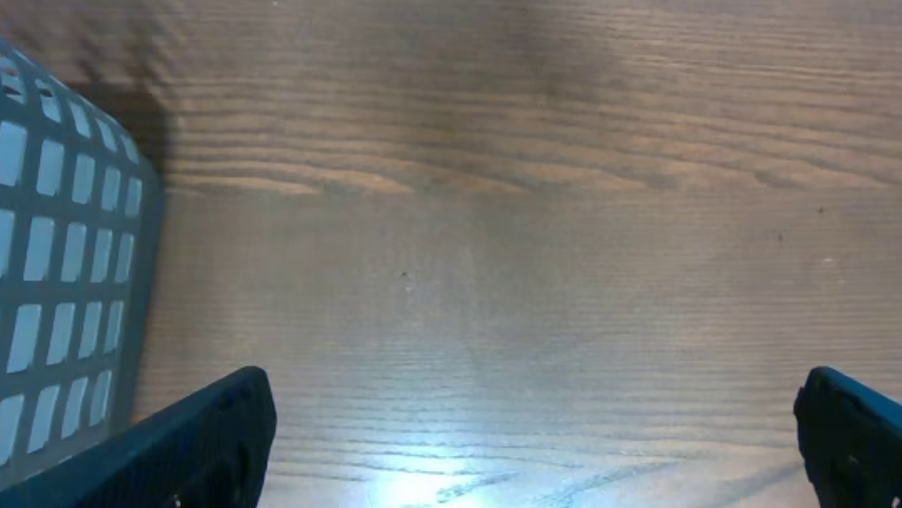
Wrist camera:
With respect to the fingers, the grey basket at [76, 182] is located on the left.
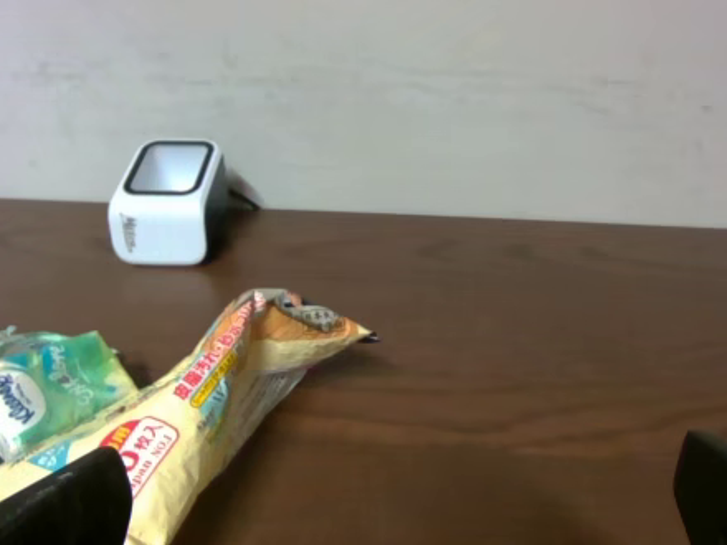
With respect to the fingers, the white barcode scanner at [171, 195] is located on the left.
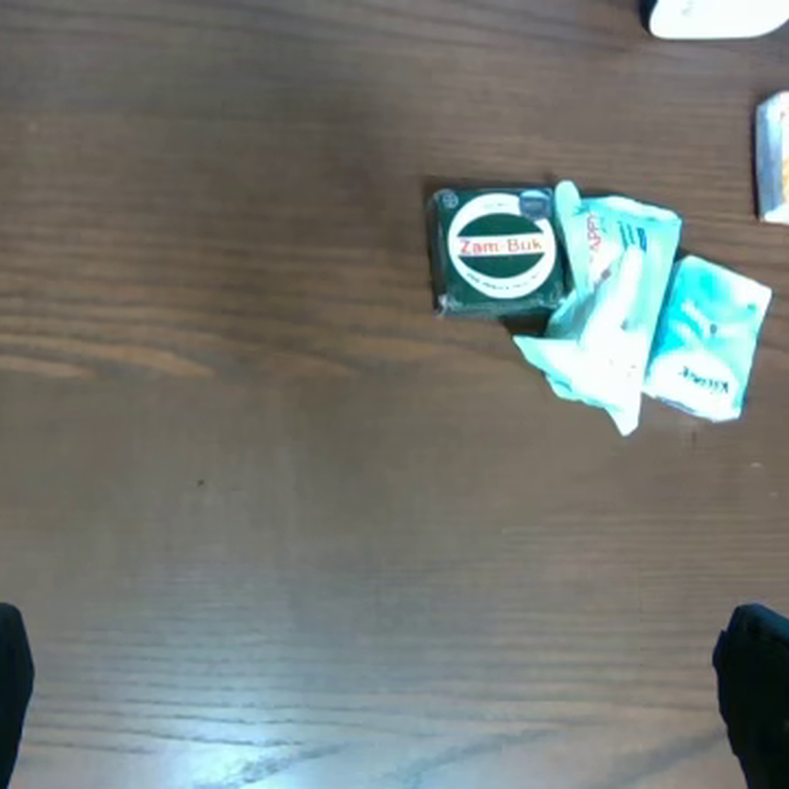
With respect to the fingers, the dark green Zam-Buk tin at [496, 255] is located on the right.
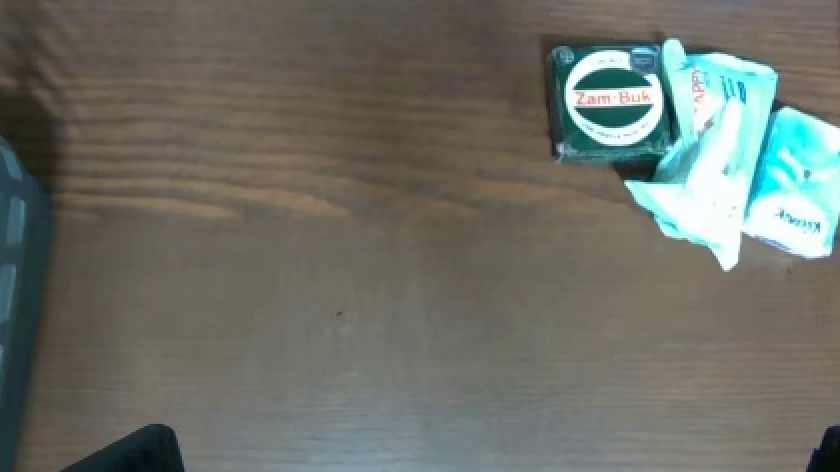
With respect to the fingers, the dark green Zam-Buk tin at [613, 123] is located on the right.
